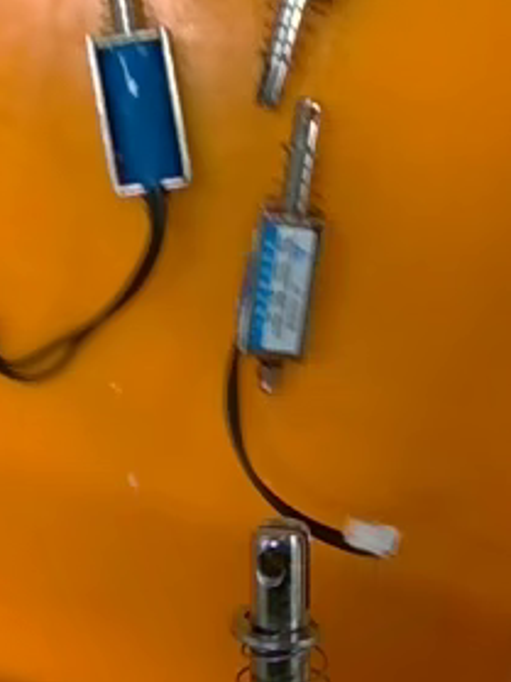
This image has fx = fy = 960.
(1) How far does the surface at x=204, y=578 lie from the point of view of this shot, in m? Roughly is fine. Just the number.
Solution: 0.23
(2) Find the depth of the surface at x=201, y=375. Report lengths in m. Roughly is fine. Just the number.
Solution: 0.22
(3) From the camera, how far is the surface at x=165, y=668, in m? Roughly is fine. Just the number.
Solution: 0.24
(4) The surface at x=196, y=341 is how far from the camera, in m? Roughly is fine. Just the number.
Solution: 0.21
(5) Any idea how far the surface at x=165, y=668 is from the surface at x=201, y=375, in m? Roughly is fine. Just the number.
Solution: 0.08
